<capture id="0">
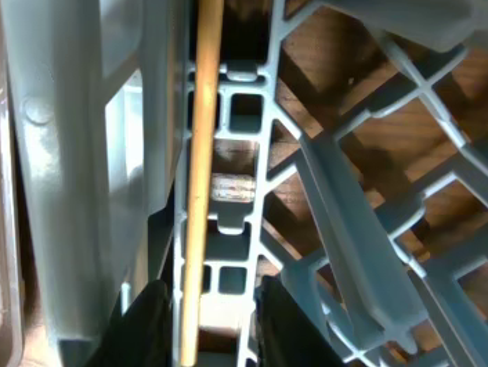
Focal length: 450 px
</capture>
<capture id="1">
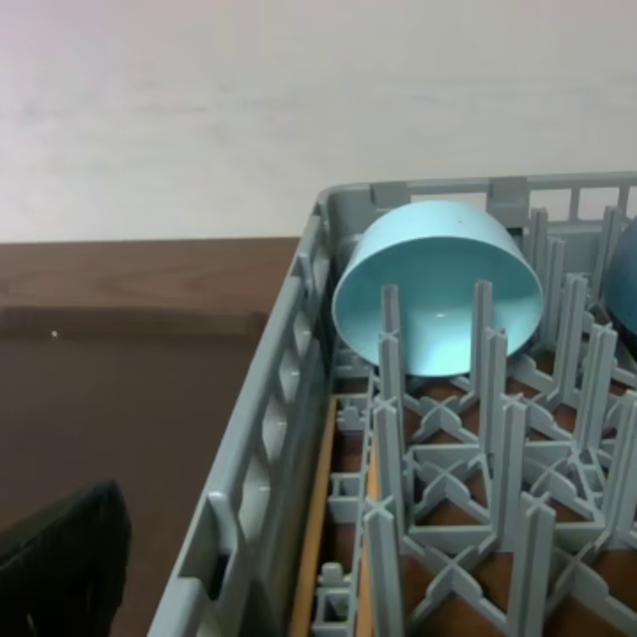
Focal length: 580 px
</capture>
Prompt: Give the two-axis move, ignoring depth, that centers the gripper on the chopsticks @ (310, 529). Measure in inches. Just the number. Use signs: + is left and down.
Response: (1.7, 5.3)

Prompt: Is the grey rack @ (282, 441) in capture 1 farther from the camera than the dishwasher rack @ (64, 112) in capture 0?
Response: Yes

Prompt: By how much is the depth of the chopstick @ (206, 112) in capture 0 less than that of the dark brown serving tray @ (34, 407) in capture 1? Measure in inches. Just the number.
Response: 9.5

